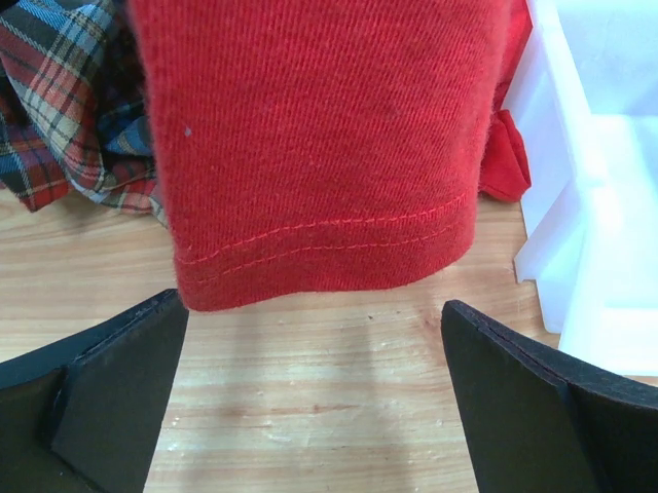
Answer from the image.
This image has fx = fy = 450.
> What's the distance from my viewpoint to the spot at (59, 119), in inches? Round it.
7
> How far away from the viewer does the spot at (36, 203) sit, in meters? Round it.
0.22
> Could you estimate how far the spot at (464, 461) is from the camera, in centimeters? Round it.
19
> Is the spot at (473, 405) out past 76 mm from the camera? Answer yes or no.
yes
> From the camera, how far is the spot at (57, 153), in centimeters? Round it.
20
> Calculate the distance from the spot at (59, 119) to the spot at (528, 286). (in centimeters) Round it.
24
